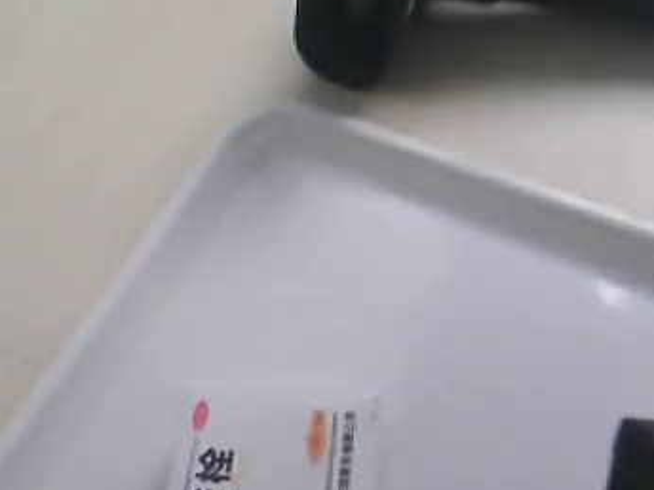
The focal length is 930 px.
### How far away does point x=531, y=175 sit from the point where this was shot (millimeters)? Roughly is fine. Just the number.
351

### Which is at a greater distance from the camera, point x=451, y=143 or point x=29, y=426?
point x=451, y=143

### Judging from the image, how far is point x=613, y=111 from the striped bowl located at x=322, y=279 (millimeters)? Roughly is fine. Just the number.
not visible

